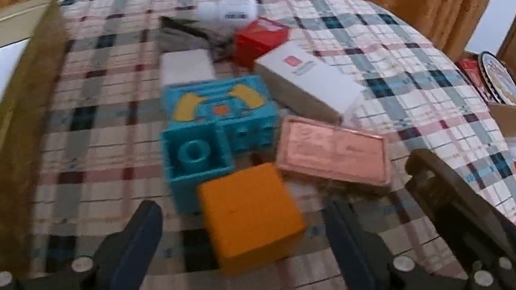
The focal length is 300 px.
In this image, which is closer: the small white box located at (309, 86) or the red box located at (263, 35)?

the small white box

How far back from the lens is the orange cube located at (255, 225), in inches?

4.7in

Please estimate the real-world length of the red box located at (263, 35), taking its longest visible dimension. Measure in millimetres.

51mm

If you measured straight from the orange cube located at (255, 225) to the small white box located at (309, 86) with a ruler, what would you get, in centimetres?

11.3cm

